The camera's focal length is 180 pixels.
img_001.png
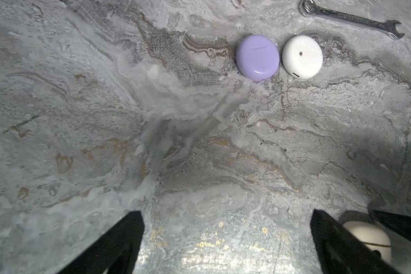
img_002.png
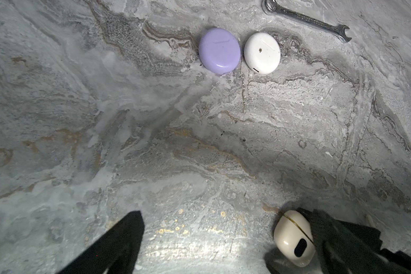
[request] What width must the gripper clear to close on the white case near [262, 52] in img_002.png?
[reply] 48 millimetres
